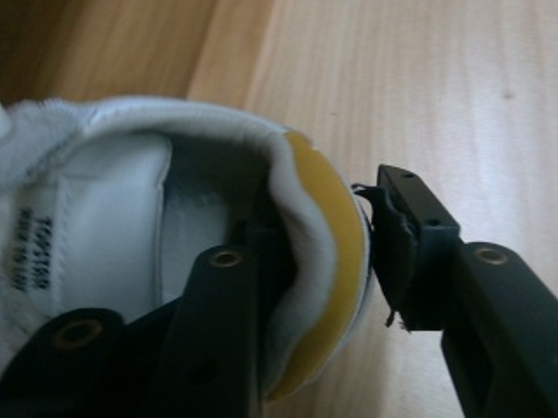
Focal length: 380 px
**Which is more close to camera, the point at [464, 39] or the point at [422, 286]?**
The point at [422, 286]

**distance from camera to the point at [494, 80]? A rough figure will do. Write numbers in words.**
Fifteen centimetres

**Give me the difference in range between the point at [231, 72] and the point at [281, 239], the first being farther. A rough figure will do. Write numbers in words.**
Eight centimetres

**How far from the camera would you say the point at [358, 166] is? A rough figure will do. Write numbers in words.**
Fifteen centimetres

